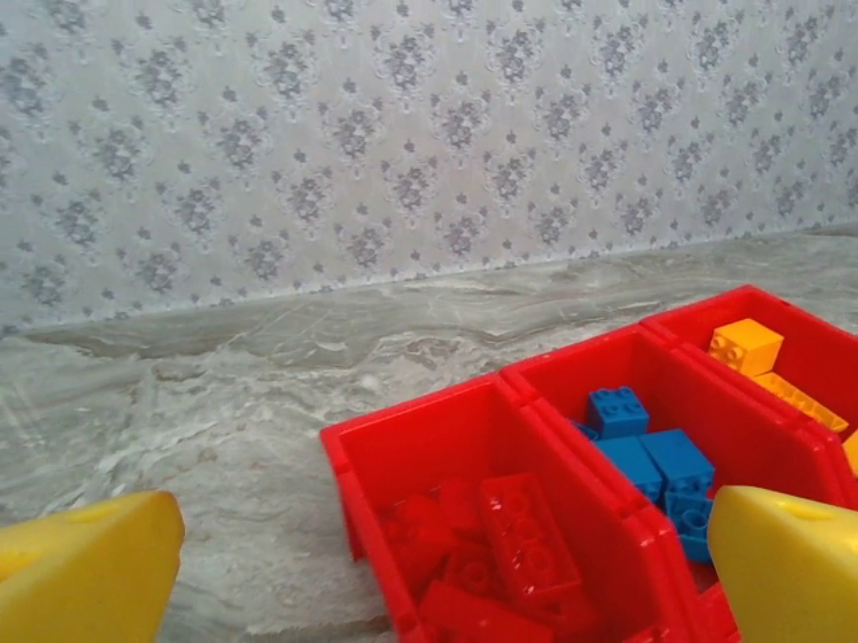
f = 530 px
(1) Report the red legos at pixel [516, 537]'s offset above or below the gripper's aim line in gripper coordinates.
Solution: 0.145 meters down
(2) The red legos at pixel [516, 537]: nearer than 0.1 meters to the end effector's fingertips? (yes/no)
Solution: No
